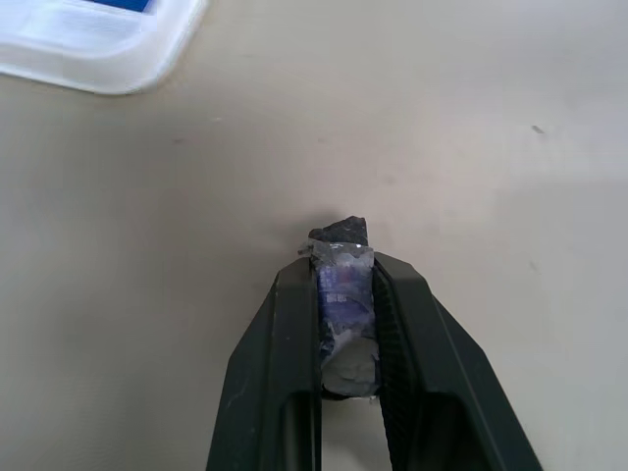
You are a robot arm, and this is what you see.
How far back from the lens is pixel (304, 85)?
A) 12.8 cm
B) 18.3 cm
A)
What's the range from the camera to the small dark grey-purple block at (344, 293)?
A) 16.5 cm
B) 8.4 cm
B)
If you stretched a string from the small dark grey-purple block at (344, 293) straight to pixel (148, 15), how long would it be?
A) 5.7 cm
B) 2.8 cm
C) 11.5 cm
D) 1.4 cm
C)
What's the camera's distance to pixel (148, 15)?
A) 12.9 cm
B) 25.9 cm
C) 105.0 cm
D) 52.1 cm
A)
I want to know how far pixel (476, 183) is from the camera.
A) 11.7 cm
B) 56.2 cm
C) 5.3 cm
D) 25.6 cm
A)
Let me know the depth of pixel (108, 65).
A) 12.2 cm
B) 129.1 cm
C) 58.8 cm
D) 26.8 cm
A)
Report the depth value at pixel (134, 26).
A) 18.5 cm
B) 12.8 cm
C) 38.9 cm
D) 26.8 cm
B)
